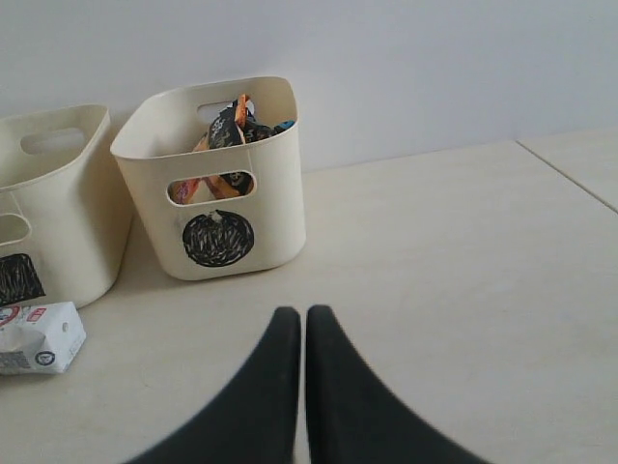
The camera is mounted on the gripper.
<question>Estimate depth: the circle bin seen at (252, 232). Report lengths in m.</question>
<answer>0.453</answer>
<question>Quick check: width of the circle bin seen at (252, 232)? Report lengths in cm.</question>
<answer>15.7</answer>
